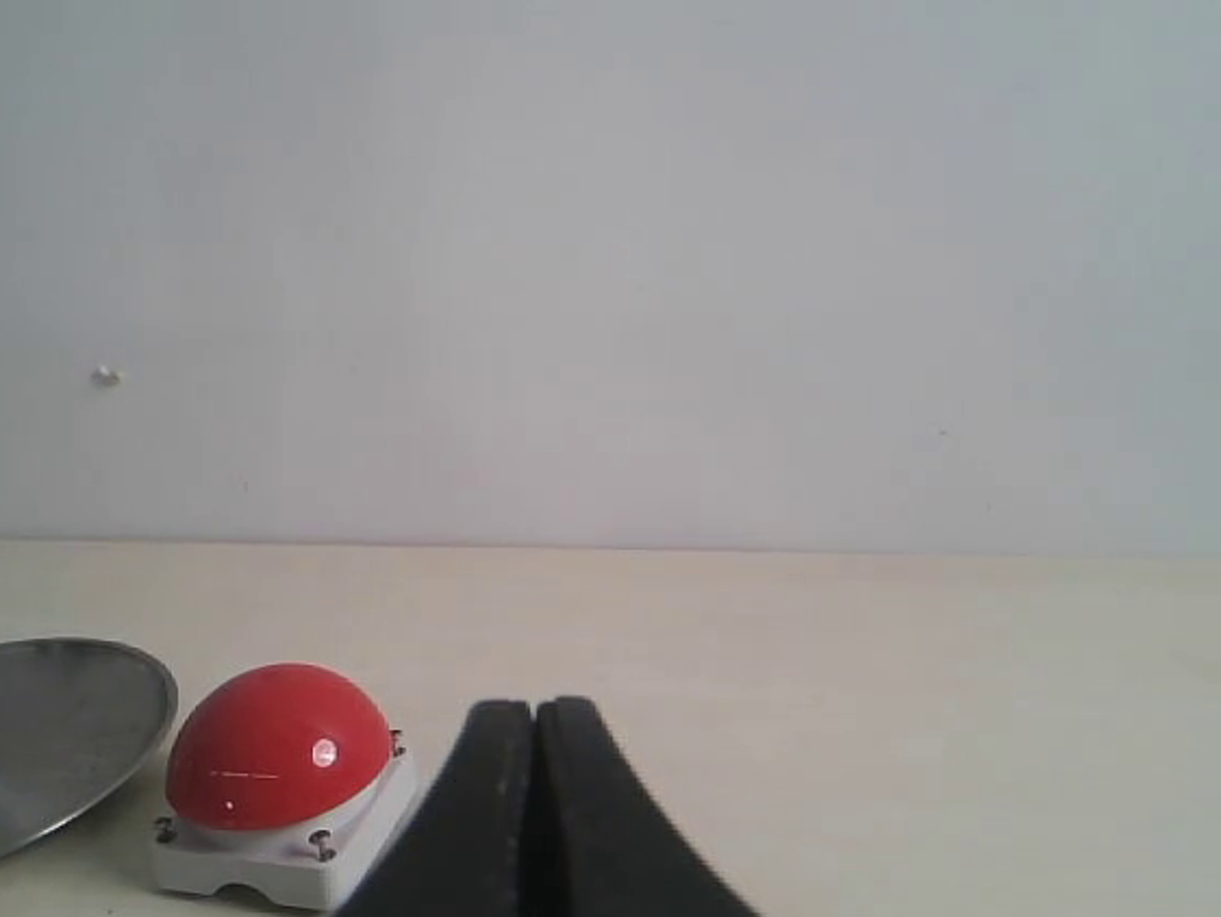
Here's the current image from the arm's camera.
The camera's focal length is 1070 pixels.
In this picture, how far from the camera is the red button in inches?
16.7 inches

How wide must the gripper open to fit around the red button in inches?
3.5 inches

